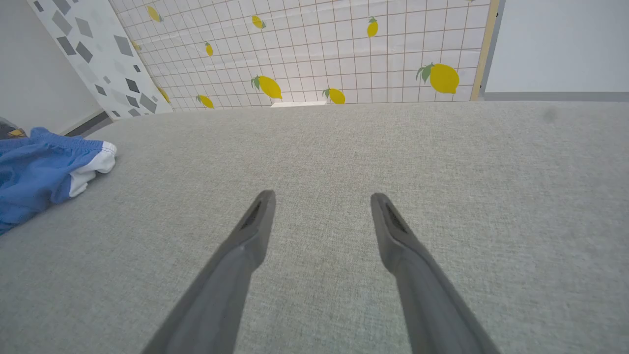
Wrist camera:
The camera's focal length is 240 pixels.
Looking at pixel <208, 25> and pixel <118, 221>, what sits nearer the lens is pixel <118, 221>.
Looking at pixel <511, 82> and pixel <70, 209>, what sits nearer the lens is pixel <70, 209>.
Looking at pixel <377, 333> and pixel <531, 206>, what sits nearer the lens is pixel <377, 333>.
In camera coordinates, pixel <299, 144> has a depth of 26 cm.
